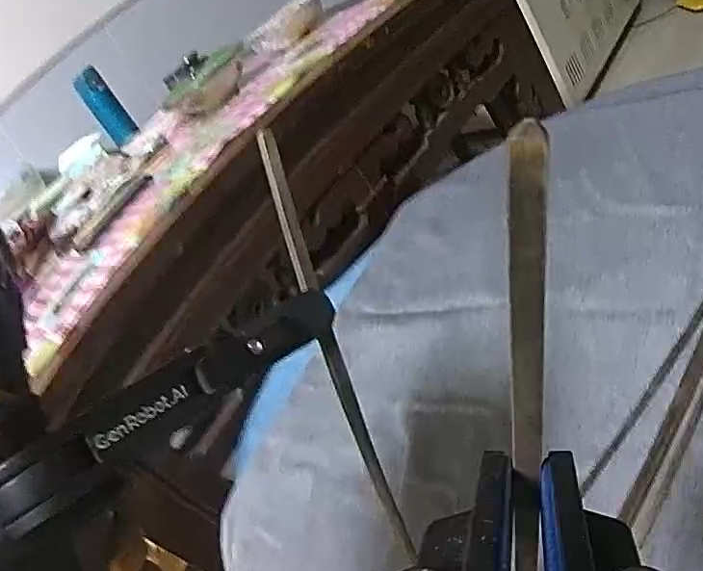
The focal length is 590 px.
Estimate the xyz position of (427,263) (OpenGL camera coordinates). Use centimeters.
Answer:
(7.8, 2.3, -61.3)

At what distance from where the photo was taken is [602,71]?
1.993 m

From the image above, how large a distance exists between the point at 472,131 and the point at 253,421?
605mm

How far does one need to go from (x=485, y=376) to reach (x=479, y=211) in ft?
0.767

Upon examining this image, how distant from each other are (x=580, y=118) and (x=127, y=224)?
1.823 ft

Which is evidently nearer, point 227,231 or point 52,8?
point 227,231

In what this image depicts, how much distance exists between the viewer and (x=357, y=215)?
0.728 m

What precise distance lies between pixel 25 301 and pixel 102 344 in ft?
1.422

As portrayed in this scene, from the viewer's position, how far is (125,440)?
0.499ft

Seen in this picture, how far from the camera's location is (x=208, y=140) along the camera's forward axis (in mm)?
733

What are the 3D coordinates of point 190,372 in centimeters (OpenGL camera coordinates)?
(-4.9, -2.5, -17.2)

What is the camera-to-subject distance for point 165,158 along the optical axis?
2.808 feet

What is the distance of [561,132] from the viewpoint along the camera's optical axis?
25.66 inches

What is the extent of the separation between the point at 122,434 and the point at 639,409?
0.323m

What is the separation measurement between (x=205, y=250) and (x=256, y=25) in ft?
4.388

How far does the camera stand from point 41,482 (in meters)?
0.134

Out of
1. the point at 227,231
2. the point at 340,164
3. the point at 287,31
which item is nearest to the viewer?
the point at 227,231

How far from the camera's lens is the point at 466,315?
519mm

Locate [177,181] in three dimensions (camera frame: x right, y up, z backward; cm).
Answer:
(-20.9, 12.0, -67.0)

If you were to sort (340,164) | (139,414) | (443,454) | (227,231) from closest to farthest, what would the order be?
(139,414) < (443,454) < (227,231) < (340,164)

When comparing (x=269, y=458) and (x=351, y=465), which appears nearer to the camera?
(x=351, y=465)

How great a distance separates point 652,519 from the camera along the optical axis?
0.957 ft

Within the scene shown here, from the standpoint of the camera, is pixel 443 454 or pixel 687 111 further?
pixel 687 111
